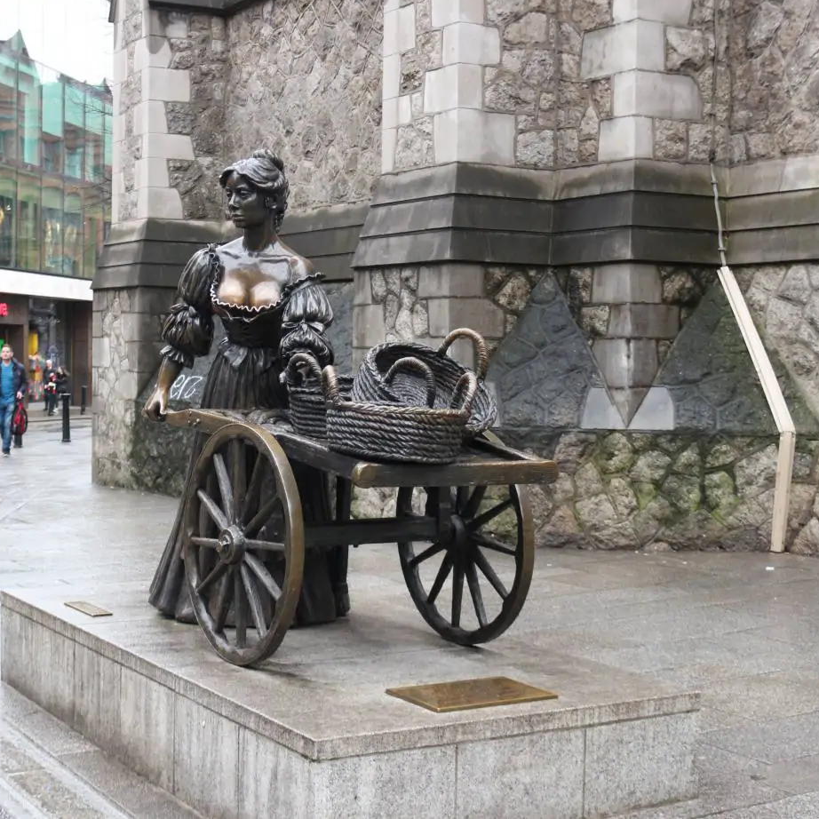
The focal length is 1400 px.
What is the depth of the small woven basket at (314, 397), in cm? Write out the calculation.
Edge pixels: (347, 375), (314, 438)
Actual size ≈ 26.4 cm
Size in pixels = √((347 - 314)² + (438 - 375)²) = 71 px
Depth = focal length × actual size / size in pixels = 1400 × 26.4 / 71 = 520.6 cm
